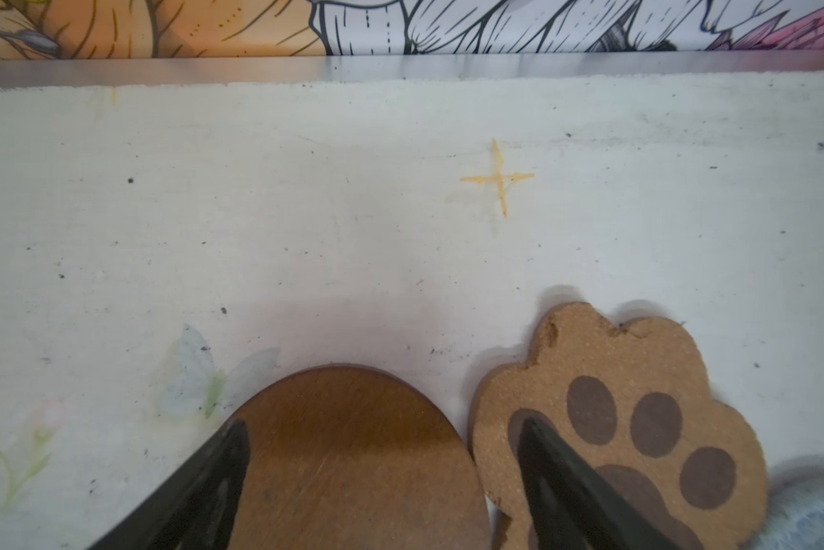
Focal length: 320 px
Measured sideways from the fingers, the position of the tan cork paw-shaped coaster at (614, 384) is 4 inches right.
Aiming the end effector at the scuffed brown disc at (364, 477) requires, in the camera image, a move down.
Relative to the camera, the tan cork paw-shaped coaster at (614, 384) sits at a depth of 5 inches.
